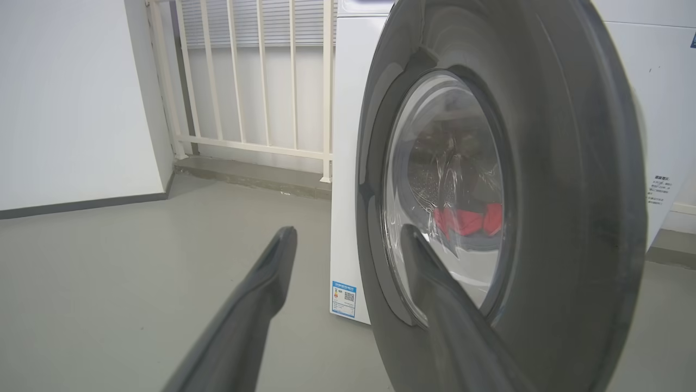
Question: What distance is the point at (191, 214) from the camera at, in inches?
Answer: I'd say 49.0 in.

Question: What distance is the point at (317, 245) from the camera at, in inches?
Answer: I'd say 40.6 in.

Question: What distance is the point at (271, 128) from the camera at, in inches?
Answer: I'd say 54.7 in.

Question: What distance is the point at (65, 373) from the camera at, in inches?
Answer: I'd say 21.1 in.

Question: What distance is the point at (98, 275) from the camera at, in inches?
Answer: I'd say 33.3 in.

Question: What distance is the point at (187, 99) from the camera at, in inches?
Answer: I'd say 58.1 in.

